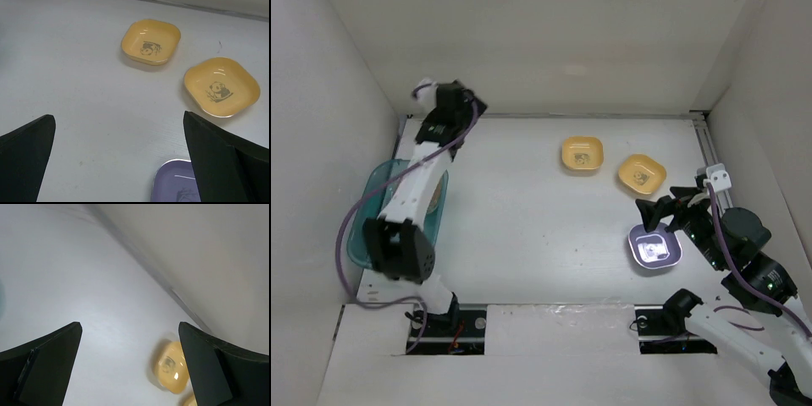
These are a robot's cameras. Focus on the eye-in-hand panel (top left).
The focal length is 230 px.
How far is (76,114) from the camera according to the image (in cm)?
52.6

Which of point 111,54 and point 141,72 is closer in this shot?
point 141,72

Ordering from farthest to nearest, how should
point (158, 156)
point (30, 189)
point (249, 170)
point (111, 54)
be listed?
point (111, 54), point (158, 156), point (30, 189), point (249, 170)

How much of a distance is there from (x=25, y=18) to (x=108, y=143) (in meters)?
0.536

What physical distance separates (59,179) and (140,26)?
436mm

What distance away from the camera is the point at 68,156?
478 millimetres

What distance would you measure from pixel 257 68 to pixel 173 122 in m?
0.253

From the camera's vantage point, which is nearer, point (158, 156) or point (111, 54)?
point (158, 156)

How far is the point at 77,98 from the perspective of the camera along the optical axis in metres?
0.548

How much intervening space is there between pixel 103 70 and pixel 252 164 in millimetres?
536

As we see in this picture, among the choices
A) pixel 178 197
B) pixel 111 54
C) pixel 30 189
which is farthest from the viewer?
pixel 111 54

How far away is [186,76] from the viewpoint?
20.53 inches

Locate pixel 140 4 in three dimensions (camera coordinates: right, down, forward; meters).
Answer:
(0.020, -0.308, 0.704)

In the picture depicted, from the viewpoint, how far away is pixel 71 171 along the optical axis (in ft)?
1.510

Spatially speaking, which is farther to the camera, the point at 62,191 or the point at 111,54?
the point at 111,54

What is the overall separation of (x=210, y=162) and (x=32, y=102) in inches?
21.08

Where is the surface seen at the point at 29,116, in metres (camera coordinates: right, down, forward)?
(-0.254, 0.038, 0.535)

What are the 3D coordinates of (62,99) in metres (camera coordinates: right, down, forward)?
(-0.177, -0.003, 0.549)

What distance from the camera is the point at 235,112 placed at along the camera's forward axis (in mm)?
474

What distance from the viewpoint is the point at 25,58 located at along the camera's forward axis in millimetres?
632

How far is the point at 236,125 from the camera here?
481 mm

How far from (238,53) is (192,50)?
11.8 cm

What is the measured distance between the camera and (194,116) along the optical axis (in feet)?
0.429
